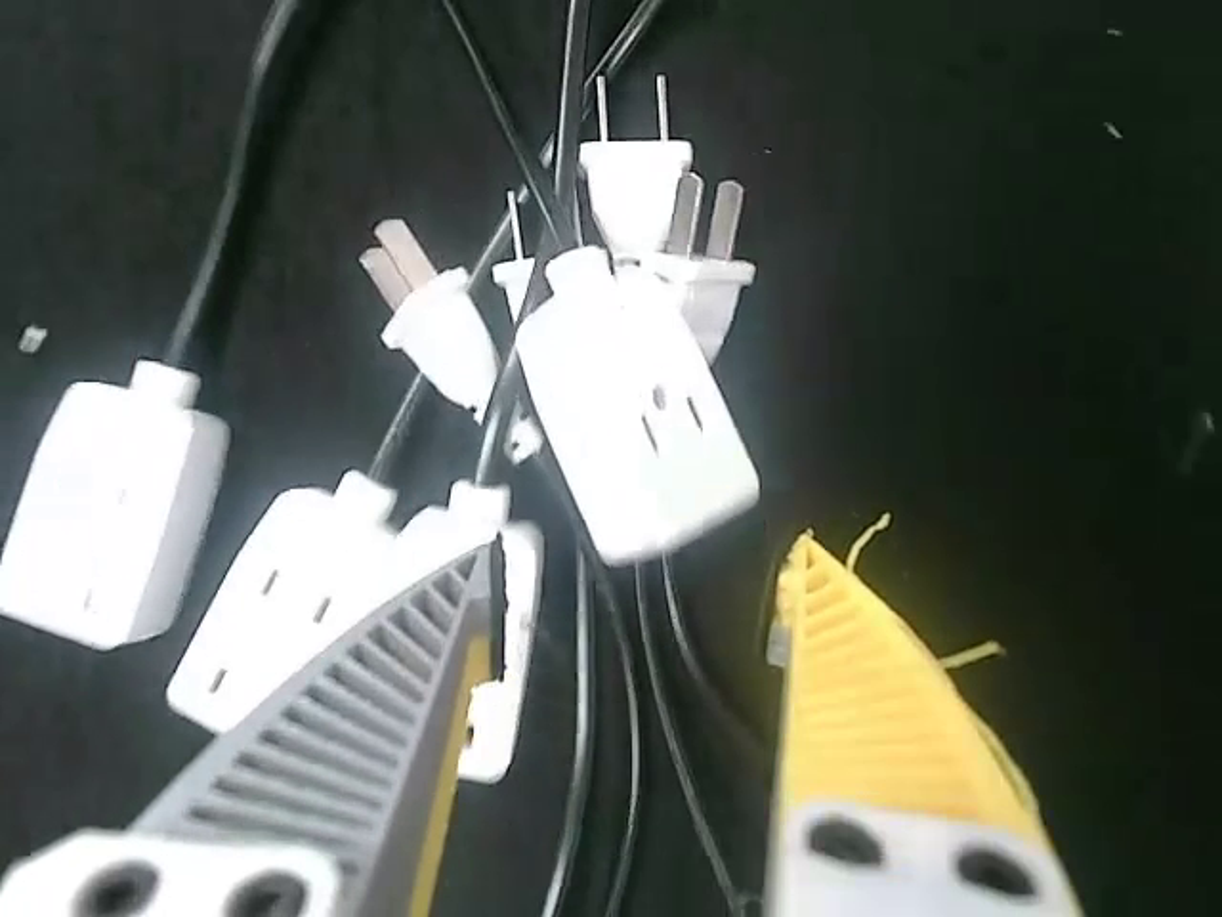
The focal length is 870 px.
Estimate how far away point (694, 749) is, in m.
0.186
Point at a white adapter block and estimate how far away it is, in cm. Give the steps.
Location: (125, 472)
Edges: (71, 639), (162, 365)
Size in the image = √((162 - 71)² + (639 - 365)²) = 289 px
Real size ≈ 5.8 cm
Distance = focal length × real size / size in the image = 870 × 5.8 / 289 = 17.5 cm
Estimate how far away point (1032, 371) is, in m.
0.184
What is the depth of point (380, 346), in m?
0.192
